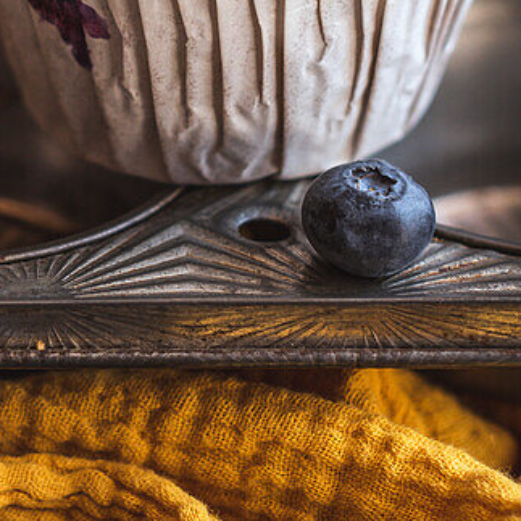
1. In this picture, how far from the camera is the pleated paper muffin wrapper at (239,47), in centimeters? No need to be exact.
28
